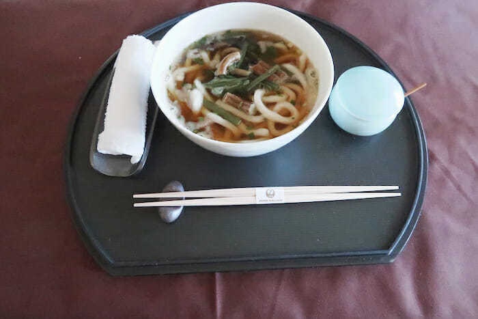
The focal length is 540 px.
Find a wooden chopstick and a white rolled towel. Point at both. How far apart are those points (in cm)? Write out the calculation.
Wooden chopstick: at (287, 199), depth ~ 44.8 cm
White rolled towel: at (128, 100), depth ~ 46.5 cm
Gap across the image ~ 15.8 cm
Depth gap = 46.5 - 44.8 = 1.7 cm
Straight-line distance = sqrt(gap across the image**2 + depth gap**2) = sqrt(15.8**2 + 1.7**2) = 15.9 cm
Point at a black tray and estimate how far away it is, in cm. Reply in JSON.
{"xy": [250, 223], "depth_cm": 44.4}
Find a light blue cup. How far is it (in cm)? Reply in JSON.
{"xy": [365, 100], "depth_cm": 46.7}
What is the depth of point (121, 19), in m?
0.579
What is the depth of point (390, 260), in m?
0.437
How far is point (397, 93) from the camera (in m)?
0.472
